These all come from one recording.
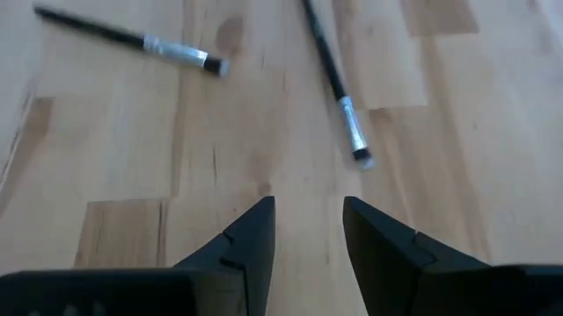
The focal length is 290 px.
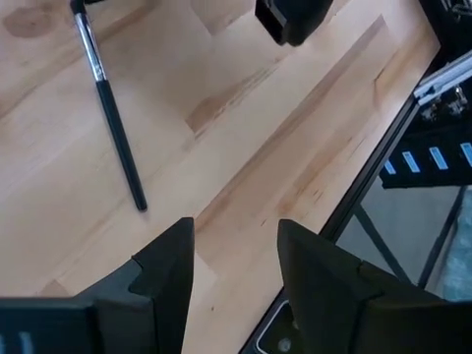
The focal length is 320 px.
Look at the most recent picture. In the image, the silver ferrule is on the left.
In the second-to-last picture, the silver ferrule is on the left.
